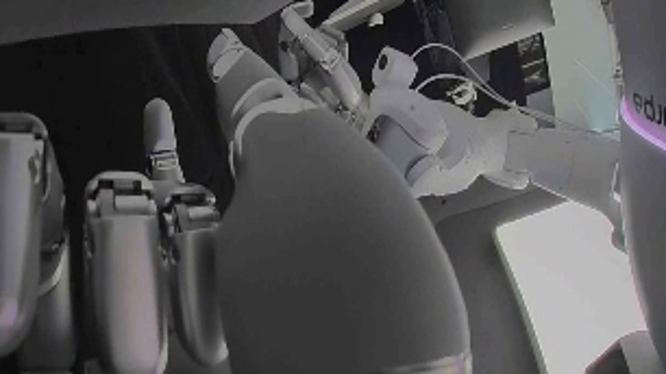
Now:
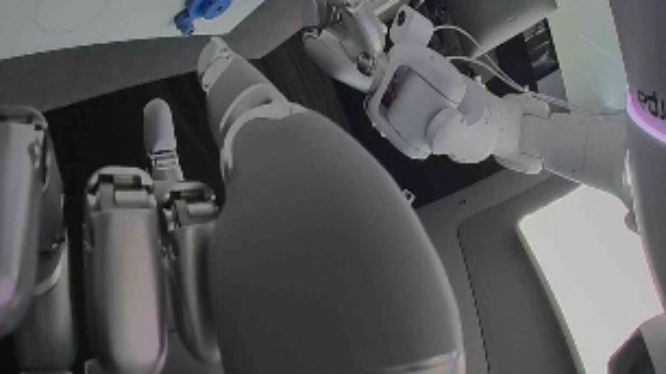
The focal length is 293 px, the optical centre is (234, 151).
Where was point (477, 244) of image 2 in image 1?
[454, 244]
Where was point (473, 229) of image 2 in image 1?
[451, 228]
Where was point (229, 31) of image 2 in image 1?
out of view
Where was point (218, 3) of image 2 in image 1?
out of view
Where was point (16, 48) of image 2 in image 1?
out of view
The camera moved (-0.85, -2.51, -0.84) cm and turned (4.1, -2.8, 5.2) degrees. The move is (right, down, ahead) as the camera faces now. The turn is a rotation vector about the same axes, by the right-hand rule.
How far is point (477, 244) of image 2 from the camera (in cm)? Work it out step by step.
Same point in image 1: (454, 244)
Lens distortion: too large to triangulate
Depth by eye: about 158.9 cm
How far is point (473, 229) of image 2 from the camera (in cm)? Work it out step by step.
Same point in image 1: (451, 228)
Lens distortion: too large to triangulate
Depth by eye: about 171.5 cm
